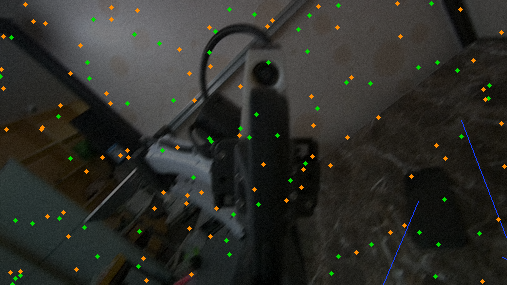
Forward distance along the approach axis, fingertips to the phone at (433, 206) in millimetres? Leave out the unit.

219

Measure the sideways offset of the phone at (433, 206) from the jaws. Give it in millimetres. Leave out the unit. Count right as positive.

303

